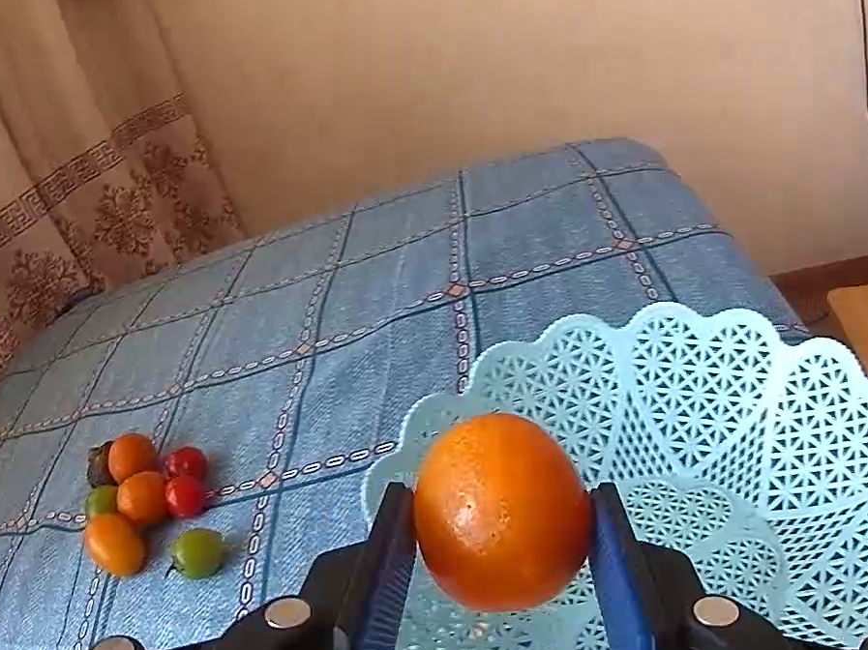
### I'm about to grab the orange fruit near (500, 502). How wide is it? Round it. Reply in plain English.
Roughly 3 cm.

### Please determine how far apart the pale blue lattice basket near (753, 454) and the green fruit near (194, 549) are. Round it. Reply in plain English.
The distance is about 29 cm.

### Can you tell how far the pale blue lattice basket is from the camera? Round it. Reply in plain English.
That's 25 cm.

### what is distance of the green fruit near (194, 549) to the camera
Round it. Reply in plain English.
About 28 cm.

